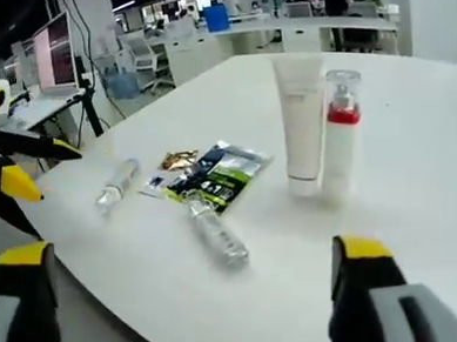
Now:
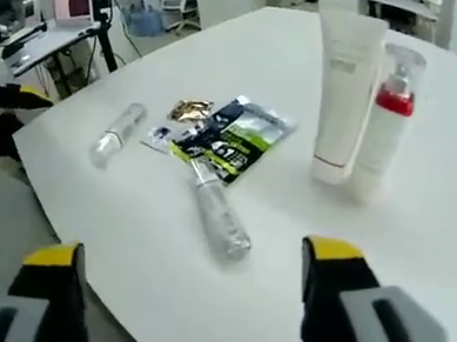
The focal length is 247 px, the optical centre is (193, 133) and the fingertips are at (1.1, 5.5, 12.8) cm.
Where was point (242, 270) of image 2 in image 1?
[244, 278]
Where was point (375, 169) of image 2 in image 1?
[340, 175]
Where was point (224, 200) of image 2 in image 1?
[219, 224]
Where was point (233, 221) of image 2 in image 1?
[229, 237]
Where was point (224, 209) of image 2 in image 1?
[219, 230]
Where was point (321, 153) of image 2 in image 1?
[293, 172]
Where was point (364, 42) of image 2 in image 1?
[309, 75]
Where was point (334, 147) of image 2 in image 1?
[302, 165]
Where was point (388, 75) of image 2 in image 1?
[332, 96]
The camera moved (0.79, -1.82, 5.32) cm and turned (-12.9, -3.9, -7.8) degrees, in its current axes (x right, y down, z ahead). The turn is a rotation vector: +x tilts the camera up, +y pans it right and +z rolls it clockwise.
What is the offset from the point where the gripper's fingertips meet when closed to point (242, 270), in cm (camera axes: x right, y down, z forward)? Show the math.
Same point in image 1: (244, 278)
Lens distortion: too large to triangulate
Depth: about 19.7 cm
Right of the camera: about 4.5 cm
Down from the camera: about 12.6 cm
Offset = (right, down, depth) - fingertips = (4.5, 12.6, 19.7) - (1.1, 5.5, 12.8) = (3.4, 7.1, 6.9) cm
Between the fingers? no
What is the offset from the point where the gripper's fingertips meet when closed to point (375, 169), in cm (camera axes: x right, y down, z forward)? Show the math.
Same point in image 1: (340, 175)
Lens distortion: too large to triangulate
Depth: about 19.1 cm
Right of the camera: about 17.8 cm
Down from the camera: about 3.6 cm
Offset = (right, down, depth) - fingertips = (17.8, 3.6, 19.1) - (1.1, 5.5, 12.8) = (16.7, -1.9, 6.3) cm
Between the fingers? no
